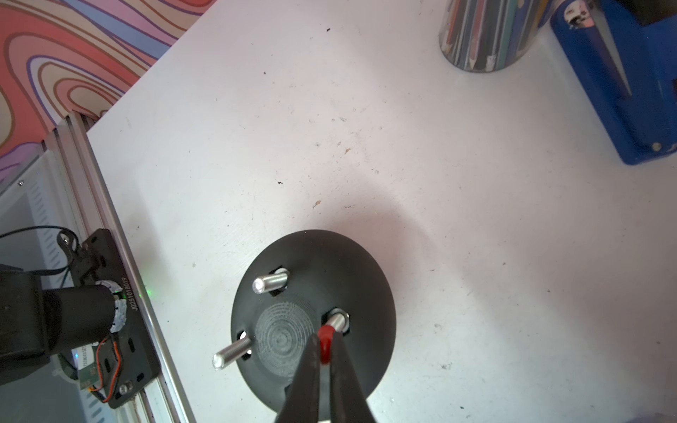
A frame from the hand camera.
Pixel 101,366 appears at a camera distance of 27.1 cm.
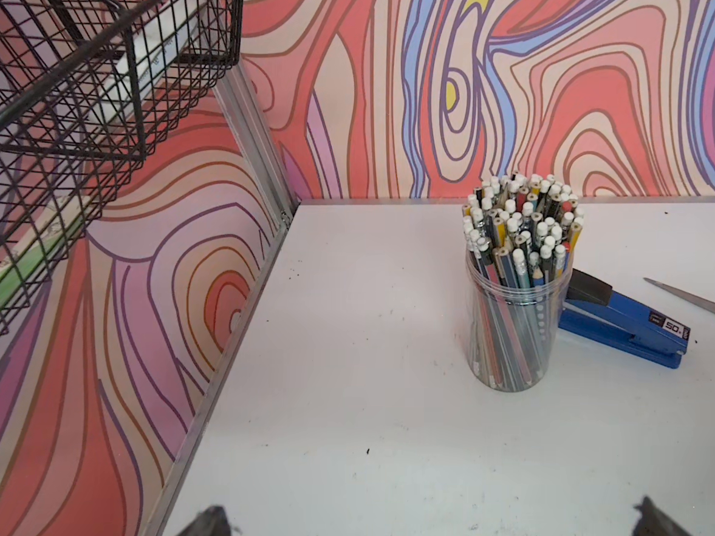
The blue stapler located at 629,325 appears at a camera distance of 35.8 cm.
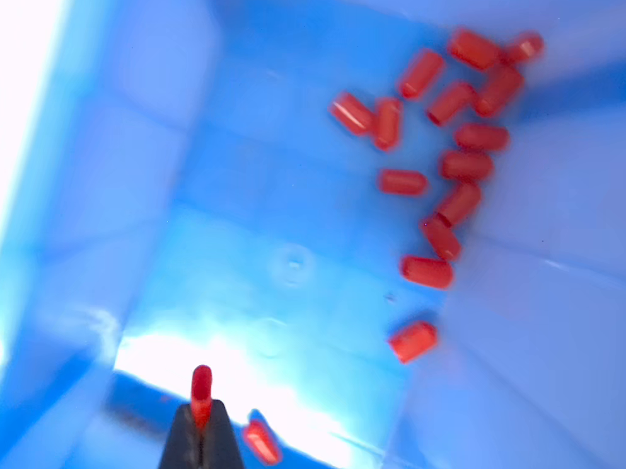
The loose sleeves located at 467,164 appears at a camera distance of 19.1 cm.
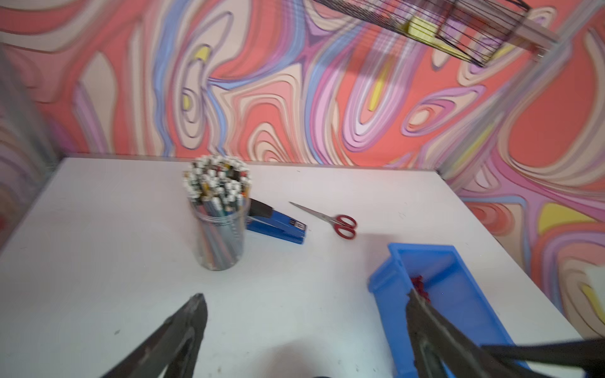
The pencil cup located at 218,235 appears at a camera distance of 31.5 cm.
